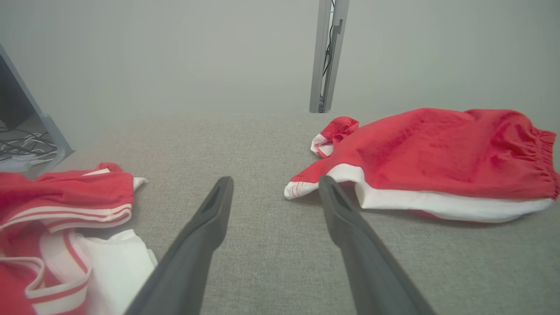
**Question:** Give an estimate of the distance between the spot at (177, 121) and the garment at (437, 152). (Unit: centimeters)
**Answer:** 39.4 centimeters

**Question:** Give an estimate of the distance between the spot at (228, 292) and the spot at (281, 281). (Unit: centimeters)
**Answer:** 4.0 centimeters

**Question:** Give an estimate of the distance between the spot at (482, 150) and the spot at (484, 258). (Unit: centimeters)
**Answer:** 11.1 centimeters

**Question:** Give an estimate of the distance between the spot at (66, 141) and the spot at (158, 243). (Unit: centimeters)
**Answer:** 95.7 centimeters

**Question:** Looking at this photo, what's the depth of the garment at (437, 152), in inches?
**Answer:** 9.0 inches

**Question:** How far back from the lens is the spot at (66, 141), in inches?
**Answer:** 31.8 inches

